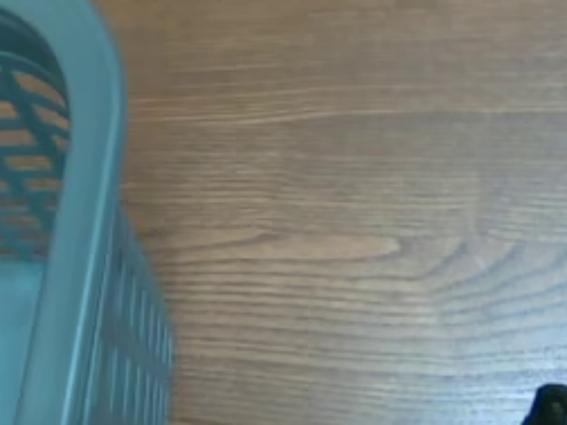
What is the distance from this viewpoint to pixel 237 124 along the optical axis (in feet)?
1.700

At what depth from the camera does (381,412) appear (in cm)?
44.3

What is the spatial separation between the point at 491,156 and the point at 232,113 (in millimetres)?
173

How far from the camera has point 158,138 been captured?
520 mm

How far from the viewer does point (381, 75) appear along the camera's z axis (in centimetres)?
52.1

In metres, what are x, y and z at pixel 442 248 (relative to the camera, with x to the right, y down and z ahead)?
(0.095, 0.021, 0.475)

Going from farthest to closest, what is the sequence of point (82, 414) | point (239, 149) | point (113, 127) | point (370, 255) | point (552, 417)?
point (239, 149), point (370, 255), point (113, 127), point (82, 414), point (552, 417)

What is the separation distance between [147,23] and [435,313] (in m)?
0.301

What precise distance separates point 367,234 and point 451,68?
5.24 inches

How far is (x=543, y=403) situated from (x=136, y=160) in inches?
17.40

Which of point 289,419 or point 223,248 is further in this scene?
point 223,248

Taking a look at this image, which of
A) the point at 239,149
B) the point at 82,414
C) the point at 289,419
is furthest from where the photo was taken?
the point at 239,149

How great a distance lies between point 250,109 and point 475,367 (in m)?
0.221

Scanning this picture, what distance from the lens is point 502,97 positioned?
50.7cm

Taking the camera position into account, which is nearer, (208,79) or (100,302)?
(100,302)

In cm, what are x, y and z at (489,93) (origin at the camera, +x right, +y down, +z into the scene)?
(13.4, -8.0, 50.8)

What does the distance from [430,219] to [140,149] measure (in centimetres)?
20.3

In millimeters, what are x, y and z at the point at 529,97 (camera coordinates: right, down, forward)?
(158, -76, 505)

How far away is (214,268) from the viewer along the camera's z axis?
482 millimetres

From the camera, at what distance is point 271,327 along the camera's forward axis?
0.466 m

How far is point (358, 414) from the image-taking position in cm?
44.4

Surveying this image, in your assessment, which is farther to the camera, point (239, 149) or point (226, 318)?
point (239, 149)

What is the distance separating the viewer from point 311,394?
1.477ft
